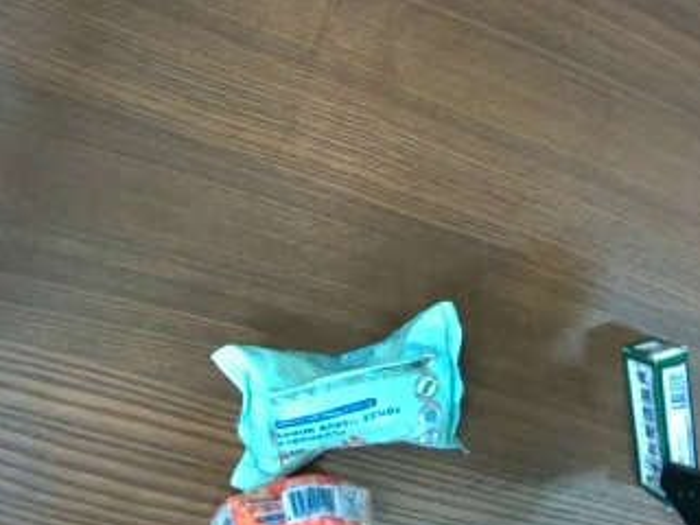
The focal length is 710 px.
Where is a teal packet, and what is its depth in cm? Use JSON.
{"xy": [375, 394], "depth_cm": 33.6}
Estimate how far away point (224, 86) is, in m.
0.344
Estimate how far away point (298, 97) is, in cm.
35.5
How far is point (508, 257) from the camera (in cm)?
39.6
